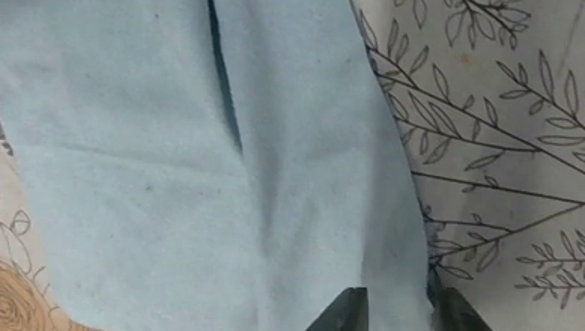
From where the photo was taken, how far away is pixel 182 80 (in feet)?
0.53

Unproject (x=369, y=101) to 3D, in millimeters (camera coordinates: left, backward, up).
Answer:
(-17, -138, 13)

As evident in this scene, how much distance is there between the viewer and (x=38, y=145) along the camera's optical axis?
19.7 cm

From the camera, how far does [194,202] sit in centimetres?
17.4

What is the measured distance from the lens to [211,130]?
0.16 m

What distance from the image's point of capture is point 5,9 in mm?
183

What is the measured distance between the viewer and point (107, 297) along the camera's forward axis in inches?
8.15

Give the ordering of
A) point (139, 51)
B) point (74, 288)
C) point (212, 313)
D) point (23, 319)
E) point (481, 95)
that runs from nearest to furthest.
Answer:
point (481, 95) → point (139, 51) → point (212, 313) → point (74, 288) → point (23, 319)

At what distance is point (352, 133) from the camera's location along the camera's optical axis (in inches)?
5.63

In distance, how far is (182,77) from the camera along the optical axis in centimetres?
16.2

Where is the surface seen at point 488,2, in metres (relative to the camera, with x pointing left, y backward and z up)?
(-0.036, -0.119, 0.030)

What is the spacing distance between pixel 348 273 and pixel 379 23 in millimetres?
60

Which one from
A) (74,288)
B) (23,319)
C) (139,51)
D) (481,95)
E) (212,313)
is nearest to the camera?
(481,95)

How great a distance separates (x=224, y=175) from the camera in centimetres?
16.6

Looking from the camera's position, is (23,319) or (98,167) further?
(23,319)

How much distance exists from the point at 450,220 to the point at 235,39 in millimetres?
62

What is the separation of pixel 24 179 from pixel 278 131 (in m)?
0.09

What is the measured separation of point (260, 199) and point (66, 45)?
0.206 feet

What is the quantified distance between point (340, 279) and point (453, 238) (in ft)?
0.11

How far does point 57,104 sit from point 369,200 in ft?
0.30

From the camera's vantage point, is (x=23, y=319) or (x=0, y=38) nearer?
(x=0, y=38)

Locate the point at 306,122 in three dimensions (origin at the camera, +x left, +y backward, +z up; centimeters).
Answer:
(-0.4, -14.8, 0.9)
